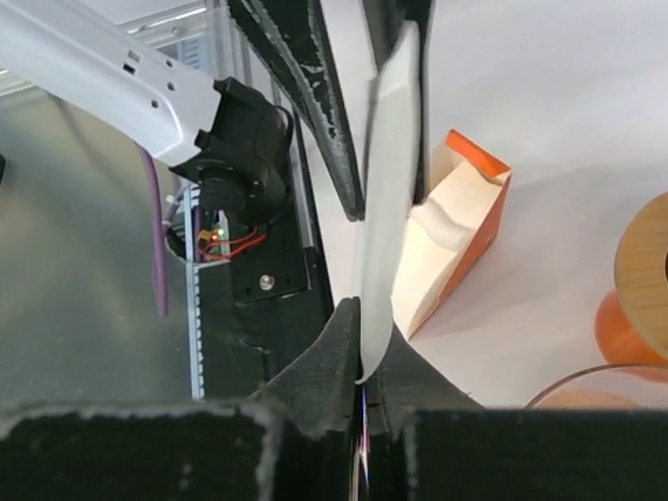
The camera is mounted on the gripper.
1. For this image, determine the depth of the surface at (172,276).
54.2 centimeters
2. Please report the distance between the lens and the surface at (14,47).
32.8 centimeters
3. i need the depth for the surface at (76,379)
52.4 centimeters
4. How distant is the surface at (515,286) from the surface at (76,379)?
41.8 centimeters
